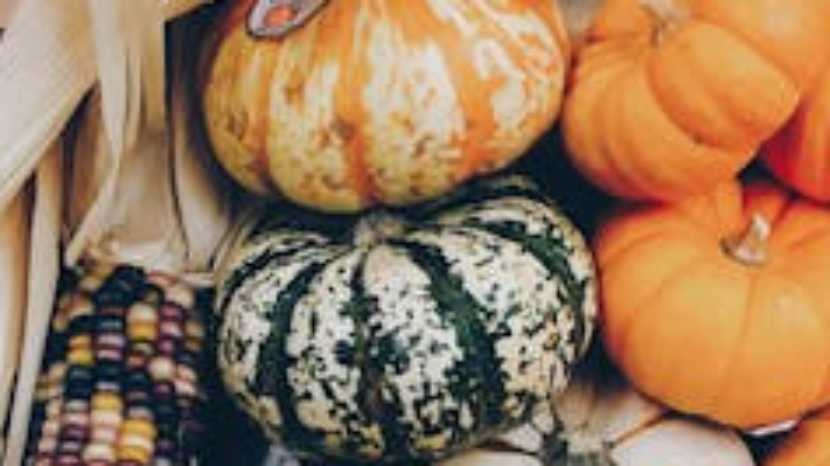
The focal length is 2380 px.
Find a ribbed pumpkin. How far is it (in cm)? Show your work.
Location: (404, 320)
Edges: (218, 359), (590, 282)
Size in pixels = √((590 − 218)² + (359 − 282)²) = 380 px
True size ≈ 8.0 cm
Depth = focal length × true size / size in pixels = 2380 × 8.0 / 380 = 50.1 cm
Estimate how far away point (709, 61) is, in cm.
49.5
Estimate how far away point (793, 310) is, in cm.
50.8
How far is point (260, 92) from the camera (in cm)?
50.0
